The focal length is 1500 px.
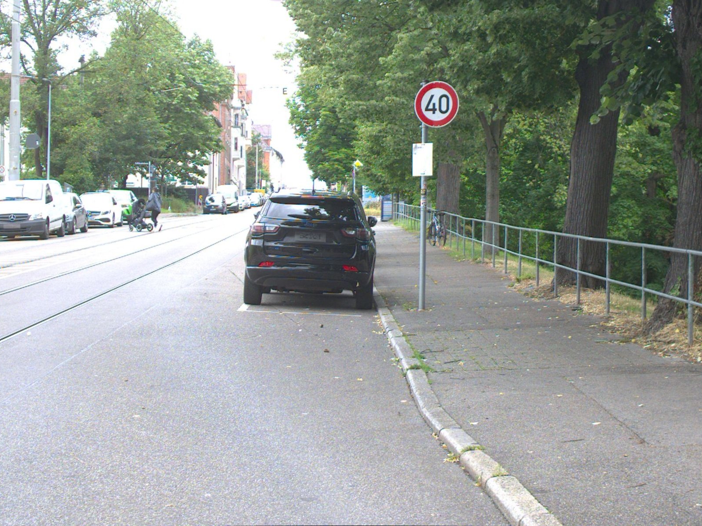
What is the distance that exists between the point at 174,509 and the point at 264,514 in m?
0.45

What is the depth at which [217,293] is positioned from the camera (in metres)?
22.7

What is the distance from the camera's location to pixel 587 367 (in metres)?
12.9

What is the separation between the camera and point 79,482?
8.03 meters

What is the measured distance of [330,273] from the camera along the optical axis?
20.0 m

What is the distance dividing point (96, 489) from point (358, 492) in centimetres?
135

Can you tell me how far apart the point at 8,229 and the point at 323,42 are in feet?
46.1

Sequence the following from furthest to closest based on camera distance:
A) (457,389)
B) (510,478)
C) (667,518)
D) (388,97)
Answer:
1. (388,97)
2. (457,389)
3. (510,478)
4. (667,518)

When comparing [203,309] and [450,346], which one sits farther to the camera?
[203,309]

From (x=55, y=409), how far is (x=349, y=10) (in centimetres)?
2384

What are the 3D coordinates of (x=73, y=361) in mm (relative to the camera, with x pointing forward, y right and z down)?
(13400, -2483, 878)

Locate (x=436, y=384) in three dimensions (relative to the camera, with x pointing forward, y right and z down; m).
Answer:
(12.01, 0.68, 0.97)

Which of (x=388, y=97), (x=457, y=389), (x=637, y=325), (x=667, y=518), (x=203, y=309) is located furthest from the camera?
(x=388, y=97)

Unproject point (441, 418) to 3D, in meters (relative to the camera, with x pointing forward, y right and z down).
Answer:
(10.27, 0.62, 1.06)

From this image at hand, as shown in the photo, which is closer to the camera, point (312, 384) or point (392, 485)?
point (392, 485)

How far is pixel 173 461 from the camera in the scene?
28.2 feet

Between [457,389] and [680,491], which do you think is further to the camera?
[457,389]

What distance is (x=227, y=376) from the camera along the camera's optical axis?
12.7 meters

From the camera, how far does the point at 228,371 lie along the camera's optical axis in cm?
1307

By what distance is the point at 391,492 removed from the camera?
777 centimetres

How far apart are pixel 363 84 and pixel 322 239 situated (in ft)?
44.3

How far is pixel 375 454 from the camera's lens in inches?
352

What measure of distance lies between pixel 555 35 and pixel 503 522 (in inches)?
609
